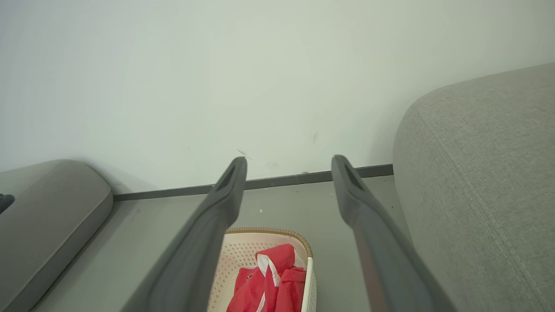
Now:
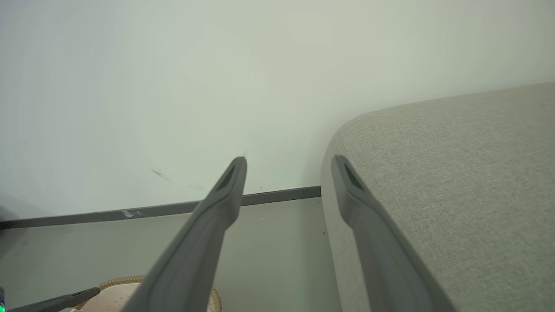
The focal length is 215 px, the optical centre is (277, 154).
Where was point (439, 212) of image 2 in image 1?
[513, 158]
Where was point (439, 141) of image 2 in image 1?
[515, 104]
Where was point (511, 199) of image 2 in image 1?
out of view
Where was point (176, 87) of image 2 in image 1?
[262, 78]
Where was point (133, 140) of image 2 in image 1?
[225, 125]
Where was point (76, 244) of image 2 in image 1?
[178, 211]
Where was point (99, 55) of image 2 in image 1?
[205, 57]
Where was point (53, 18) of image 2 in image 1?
[173, 31]
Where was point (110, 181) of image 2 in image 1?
[204, 161]
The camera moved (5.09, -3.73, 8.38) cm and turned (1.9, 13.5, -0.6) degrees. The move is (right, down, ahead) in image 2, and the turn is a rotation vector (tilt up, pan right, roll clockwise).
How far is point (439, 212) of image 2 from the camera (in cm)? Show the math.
Match in image 1: (513, 158)
Lens distortion: too large to triangulate
Depth ~ 18.5 cm
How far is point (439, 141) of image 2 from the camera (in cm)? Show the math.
Match in image 1: (515, 104)
Lens distortion: too large to triangulate
Depth ~ 24.7 cm
